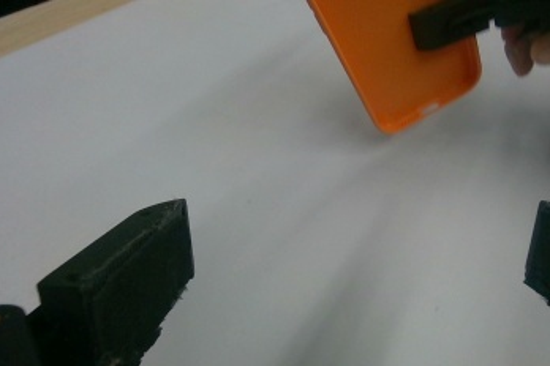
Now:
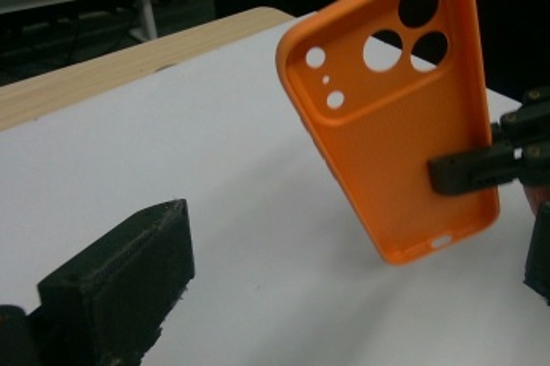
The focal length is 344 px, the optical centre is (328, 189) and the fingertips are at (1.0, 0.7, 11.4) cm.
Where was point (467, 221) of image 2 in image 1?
[451, 85]
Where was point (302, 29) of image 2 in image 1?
out of view
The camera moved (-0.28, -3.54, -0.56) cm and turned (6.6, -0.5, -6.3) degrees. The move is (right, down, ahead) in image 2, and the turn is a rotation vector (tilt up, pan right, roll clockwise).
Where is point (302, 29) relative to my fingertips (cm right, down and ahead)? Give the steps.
Same point in image 1: out of view, so can't triangulate
Estimated depth ≈ 12.3 cm
Right of the camera = (x − centre x) × depth / focal length = (302 − 328) × 12.3 / 344 = -0.9 cm
Down from the camera = (y − centre y) × depth / focal length = (29 − 189) × 12.3 / 344 = -5.7 cm
Offset = (right, down, depth) − fingertips = (-0.9, -5.7, 12.3) − (1.0, 0.7, 11.4) = (-1.9, -6.4, 0.9) cm
Between the fingers? no
